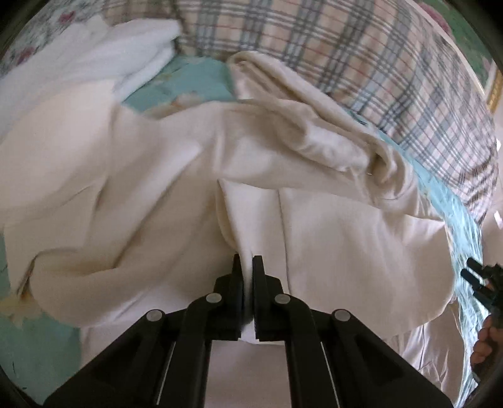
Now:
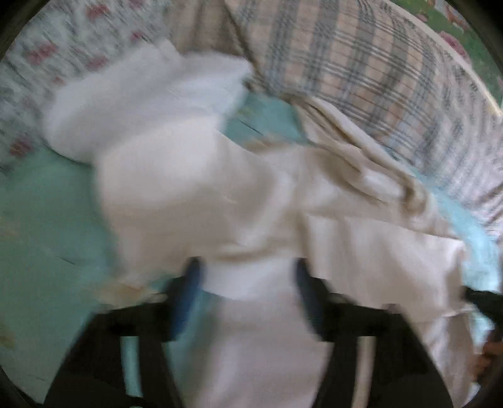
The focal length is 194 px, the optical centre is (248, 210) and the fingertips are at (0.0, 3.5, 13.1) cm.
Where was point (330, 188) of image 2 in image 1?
[263, 153]
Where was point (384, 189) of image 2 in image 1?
[342, 156]
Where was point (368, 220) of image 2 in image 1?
[318, 194]
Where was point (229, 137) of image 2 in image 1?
[128, 105]
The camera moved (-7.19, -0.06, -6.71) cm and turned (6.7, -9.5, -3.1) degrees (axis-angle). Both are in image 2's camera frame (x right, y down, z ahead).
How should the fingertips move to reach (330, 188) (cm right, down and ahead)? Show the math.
Match in image 1: (263, 153)
Lens distortion: too large to triangulate
Estimated depth ≈ 26.3 cm
Right of the camera ≈ 12.0 cm
Down from the camera ≈ -3.3 cm
From the fingertips = (right, down, depth) - fingertips = (12.0, -3.3, 26.3) - (0.0, 3.5, 13.1) = (12.0, -6.8, 13.2) cm
Would the fingertips close on that exact spot? no
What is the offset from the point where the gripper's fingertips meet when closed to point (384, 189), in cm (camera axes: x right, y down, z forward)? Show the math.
Match in image 1: (342, 156)
Lens distortion: too large to triangulate
Estimated depth ≈ 24.5 cm
Right of the camera ≈ 21.0 cm
Down from the camera ≈ -3.2 cm
From the fingertips = (right, down, depth) - fingertips = (21.0, -3.2, 24.5) - (0.0, 3.5, 13.1) = (21.0, -6.7, 11.4) cm
Would the fingertips close on that exact spot? no
